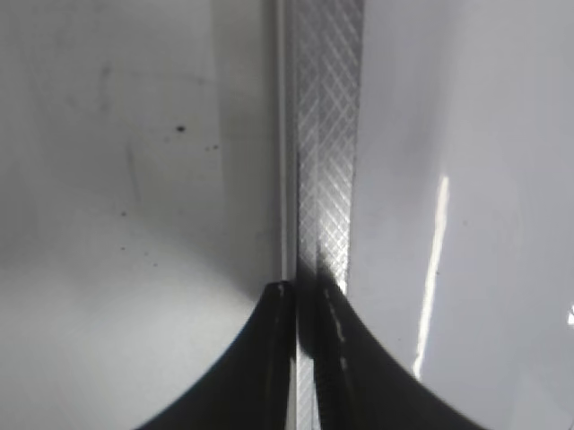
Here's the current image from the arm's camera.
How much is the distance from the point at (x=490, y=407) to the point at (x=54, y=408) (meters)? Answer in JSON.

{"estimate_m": 0.149}

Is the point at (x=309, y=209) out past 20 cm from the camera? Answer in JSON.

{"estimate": false}

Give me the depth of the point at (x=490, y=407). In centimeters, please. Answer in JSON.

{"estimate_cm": 16.7}

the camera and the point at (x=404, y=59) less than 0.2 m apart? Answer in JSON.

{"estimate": true}

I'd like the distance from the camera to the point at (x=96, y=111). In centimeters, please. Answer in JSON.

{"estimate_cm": 9.7}

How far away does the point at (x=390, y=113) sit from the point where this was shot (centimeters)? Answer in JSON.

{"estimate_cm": 11.2}

